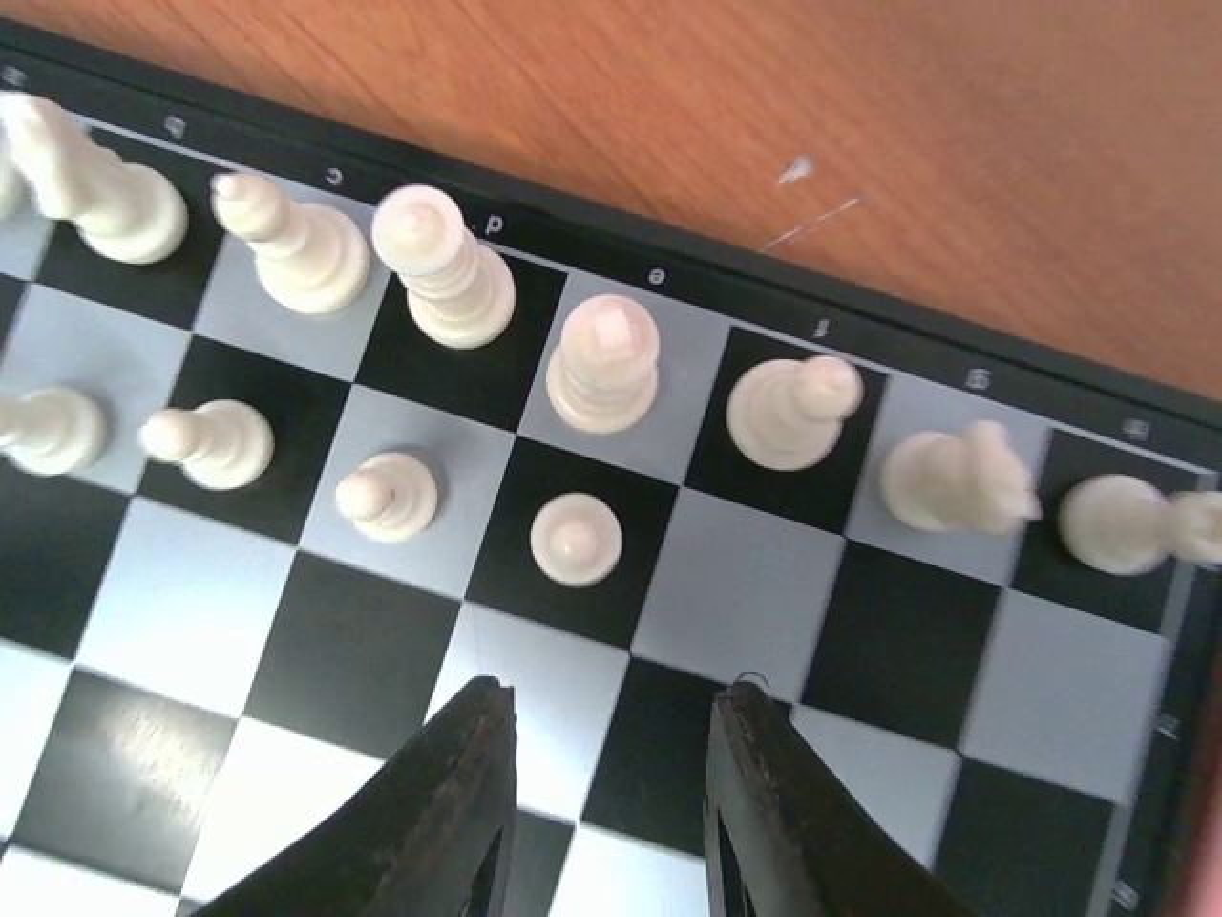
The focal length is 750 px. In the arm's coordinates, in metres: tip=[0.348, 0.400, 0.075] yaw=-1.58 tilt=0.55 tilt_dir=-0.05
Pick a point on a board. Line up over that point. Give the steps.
Board: pixel (218, 658)
Where the gripper would land: (615, 666)
Error right in the image: about -0.072 m
Error up in the image: about 0.000 m
Image right, in the arm's axes = (cos(yaw), sin(yaw)) = (cos(-1.58), sin(-1.58)) = (-0.009, -1.000)
Image up, in the arm's axes = (-sin(yaw), cos(yaw)) = (1.000, -0.009)
Move = error right * image right + error up * image up = -0.072 * (-0.009, -1.000) + 0.000 * (1.000, -0.009) = (0.001, 0.072) m
New position = tip + move = (0.348, 0.400) + (0.001, 0.072) = (0.349, 0.472) m
Length of the move = sqrt(0.001^2 + 0.072^2) = 0.072 m
Lined up to begin with (within 0.02 m)? 0.072 >= 0.02, so no
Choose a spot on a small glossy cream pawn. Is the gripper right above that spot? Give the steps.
Small glossy cream pawn: pixel (388, 497)
Where the gripper would land: (615, 666)
Error right in the image: about -0.036 m
Error up in the image: about 0.029 m
Image right, in the arm's axes = (cos(yaw), sin(yaw)) = (cos(-1.58), sin(-1.58)) = (-0.009, -1.000)
Image up, in the arm's axes = (-sin(yaw), cos(yaw)) = (1.000, -0.009)
Move = error right * image right + error up * image up = -0.036 * (-0.009, -1.000) + 0.029 * (1.000, -0.009) = (0.029, 0.036) m
New position = tip + move = (0.348, 0.400) + (0.029, 0.036) = (0.377, 0.436) m
Length of the move = sqrt(0.029^2 + 0.036^2) = 0.046 m
Lined up (within 0.02 m)? 0.046 >= 0.02, so no
